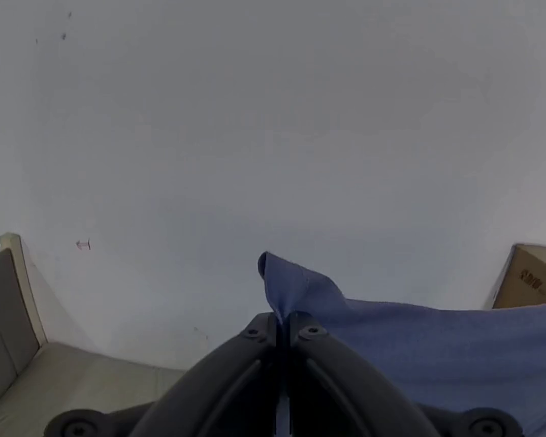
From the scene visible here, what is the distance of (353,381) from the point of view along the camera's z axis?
0.226ft

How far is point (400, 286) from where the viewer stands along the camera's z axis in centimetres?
71.7

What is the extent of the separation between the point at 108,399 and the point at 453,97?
1.199m

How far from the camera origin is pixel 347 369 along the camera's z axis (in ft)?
0.242

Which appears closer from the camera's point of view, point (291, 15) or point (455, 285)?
point (291, 15)

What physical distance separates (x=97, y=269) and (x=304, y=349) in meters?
0.792

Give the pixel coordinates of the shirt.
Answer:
(480, 364)

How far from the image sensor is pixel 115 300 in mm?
726

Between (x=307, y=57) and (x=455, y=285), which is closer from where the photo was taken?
(x=307, y=57)

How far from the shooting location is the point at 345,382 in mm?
69

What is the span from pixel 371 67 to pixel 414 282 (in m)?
0.560

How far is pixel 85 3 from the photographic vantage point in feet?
1.629

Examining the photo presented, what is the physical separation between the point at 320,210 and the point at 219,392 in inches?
23.67

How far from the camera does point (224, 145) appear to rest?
0.610 meters

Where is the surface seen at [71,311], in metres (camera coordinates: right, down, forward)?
(-0.631, 0.303, 0.742)

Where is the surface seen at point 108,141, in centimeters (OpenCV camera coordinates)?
(-39.3, -17.7, 60.4)

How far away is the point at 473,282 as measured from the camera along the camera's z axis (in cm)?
72.5
